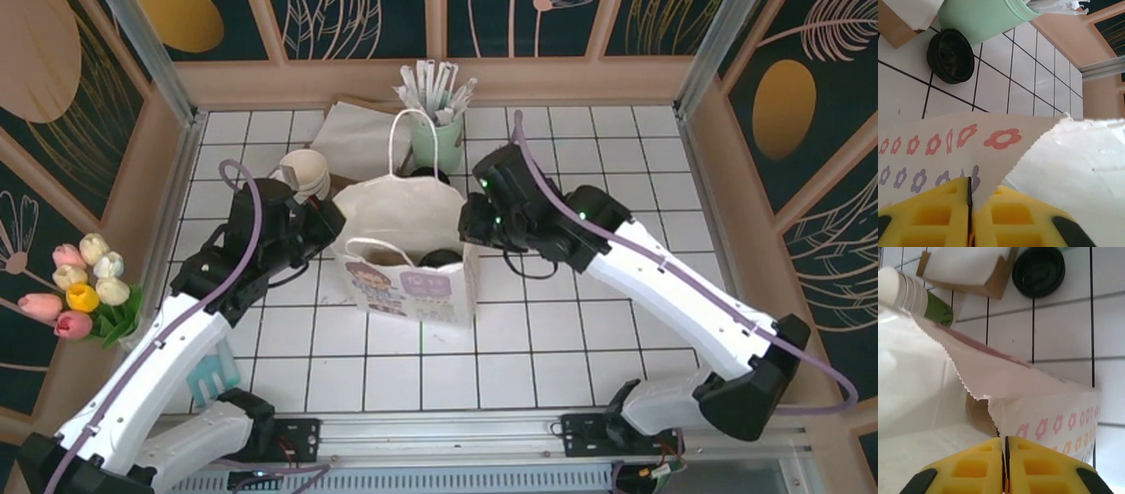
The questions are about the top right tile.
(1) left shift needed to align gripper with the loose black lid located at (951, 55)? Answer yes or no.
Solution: yes
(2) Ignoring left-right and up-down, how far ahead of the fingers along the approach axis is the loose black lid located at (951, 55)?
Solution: roughly 33.6 centimetres
